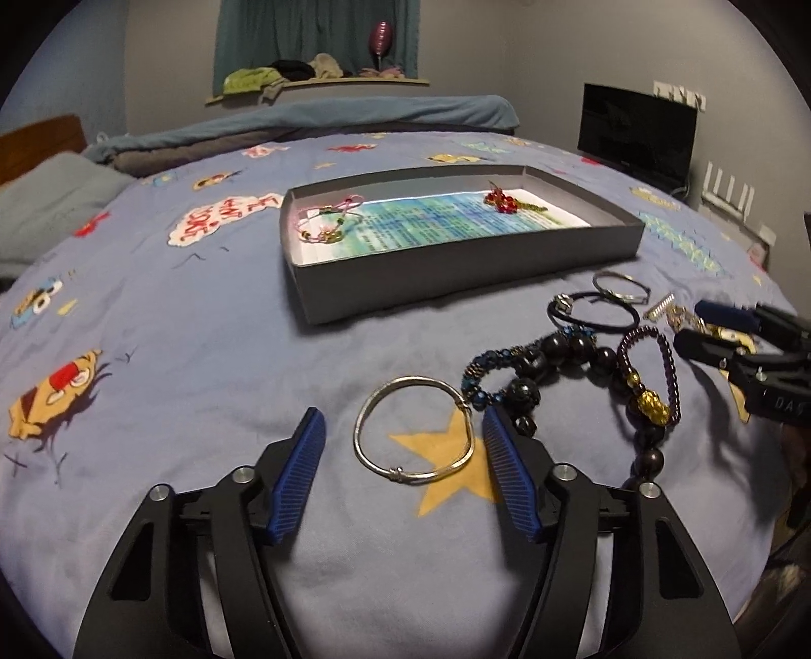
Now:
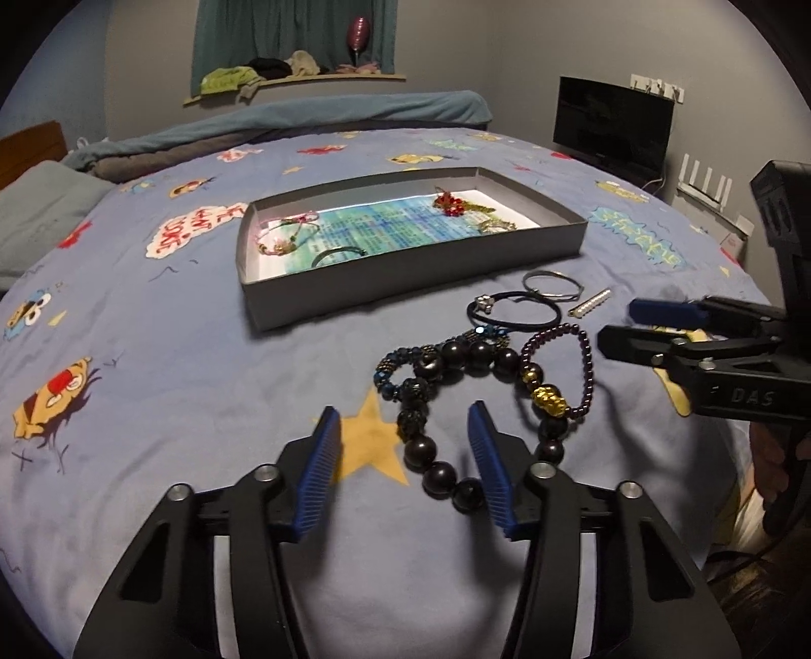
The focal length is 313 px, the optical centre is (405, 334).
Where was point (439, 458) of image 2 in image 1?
hidden
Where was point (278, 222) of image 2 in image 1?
[317, 211]
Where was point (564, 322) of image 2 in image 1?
[643, 325]
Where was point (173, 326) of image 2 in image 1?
[200, 318]
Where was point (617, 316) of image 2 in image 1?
[685, 320]
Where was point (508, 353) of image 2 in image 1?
[606, 352]
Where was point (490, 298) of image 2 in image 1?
[569, 297]
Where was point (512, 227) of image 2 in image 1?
[571, 226]
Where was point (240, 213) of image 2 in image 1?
[273, 203]
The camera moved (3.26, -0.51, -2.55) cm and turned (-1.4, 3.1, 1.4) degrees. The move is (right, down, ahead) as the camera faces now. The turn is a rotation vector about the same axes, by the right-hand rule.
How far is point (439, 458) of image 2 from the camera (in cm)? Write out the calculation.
Match in image 1: hidden, so can't triangulate
Depth by eye ≈ 13.0 cm
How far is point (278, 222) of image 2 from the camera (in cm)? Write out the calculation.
Match in image 1: (317, 211)
Lens distortion: too large to triangulate
Depth by eye ≈ 30.7 cm
